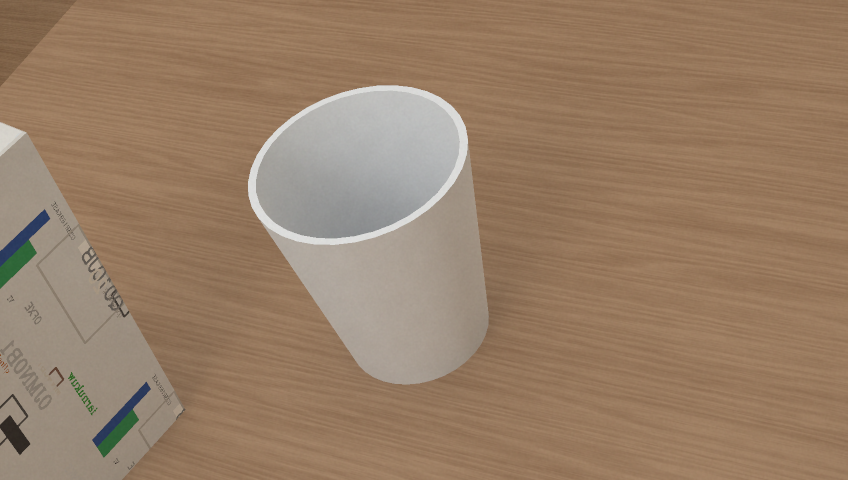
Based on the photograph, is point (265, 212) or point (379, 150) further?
point (379, 150)

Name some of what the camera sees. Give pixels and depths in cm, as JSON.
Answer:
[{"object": "cup", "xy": [368, 183], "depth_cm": 59.8}]

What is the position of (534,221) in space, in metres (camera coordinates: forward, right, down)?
(0.637, 0.046, -0.008)

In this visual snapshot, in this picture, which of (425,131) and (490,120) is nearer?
(425,131)

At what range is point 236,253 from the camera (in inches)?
26.29

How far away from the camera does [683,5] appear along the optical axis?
28.03 inches

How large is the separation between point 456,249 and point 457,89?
17.8 cm

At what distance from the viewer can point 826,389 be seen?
1.782 feet

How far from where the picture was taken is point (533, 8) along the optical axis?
738 mm

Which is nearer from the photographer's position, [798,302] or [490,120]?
[798,302]

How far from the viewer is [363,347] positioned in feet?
1.892

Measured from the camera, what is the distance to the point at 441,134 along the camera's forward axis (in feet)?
1.861

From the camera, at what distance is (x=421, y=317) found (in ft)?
1.832

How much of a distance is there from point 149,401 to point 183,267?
0.093 metres

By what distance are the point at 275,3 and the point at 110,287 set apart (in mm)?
278

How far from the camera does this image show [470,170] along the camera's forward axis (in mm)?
546

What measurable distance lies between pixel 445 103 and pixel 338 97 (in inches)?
1.73

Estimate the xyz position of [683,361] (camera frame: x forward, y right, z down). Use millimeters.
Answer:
(567, 97, 45)
